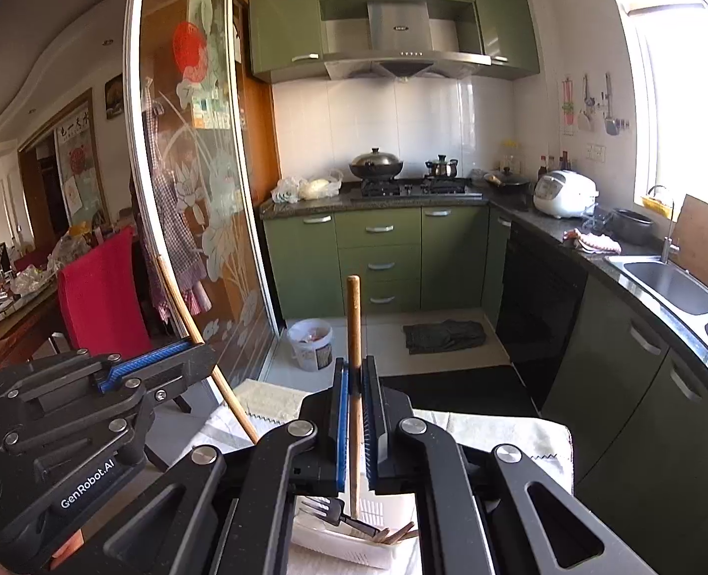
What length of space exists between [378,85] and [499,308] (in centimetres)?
161.0

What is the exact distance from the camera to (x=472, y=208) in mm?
1550

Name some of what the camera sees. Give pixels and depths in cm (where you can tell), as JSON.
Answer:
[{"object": "glass door", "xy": [194, 191]}, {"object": "wooden stick", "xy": [354, 325], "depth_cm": 12.8}, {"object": "pale cloth", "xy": [502, 434], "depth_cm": 39.1}, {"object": "stove", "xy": [412, 186], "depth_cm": 176.2}, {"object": "fork", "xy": [325, 509]}]

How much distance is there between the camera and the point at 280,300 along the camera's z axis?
1872 mm

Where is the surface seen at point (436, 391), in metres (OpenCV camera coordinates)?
(0.400, 0.501, 1.384)

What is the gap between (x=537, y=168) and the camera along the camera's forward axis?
1.581 metres

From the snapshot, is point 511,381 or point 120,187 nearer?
point 511,381

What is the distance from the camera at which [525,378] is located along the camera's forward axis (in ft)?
4.056

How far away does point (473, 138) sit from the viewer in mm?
1850

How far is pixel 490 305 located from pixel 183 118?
1.791m

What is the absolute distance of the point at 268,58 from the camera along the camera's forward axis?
133.3 cm

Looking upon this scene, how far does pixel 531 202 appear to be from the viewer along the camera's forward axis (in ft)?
4.584

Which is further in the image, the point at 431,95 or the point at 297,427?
the point at 431,95

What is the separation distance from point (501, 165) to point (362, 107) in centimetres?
103.8

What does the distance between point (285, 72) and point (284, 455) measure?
1993 mm

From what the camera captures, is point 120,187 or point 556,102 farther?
point 120,187

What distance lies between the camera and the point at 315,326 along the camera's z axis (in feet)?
5.491

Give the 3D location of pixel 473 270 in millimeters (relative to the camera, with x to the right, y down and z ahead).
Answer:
(712, -104, 1727)
